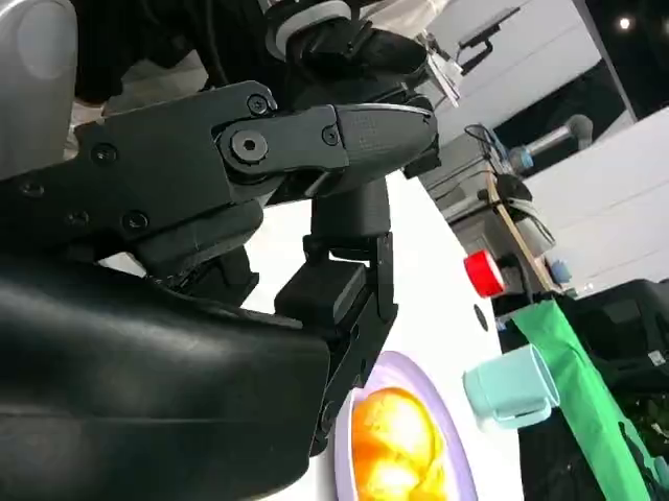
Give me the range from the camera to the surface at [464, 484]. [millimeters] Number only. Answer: 331
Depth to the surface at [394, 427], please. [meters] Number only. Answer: 0.258
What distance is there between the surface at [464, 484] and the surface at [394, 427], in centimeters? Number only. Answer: 12.8
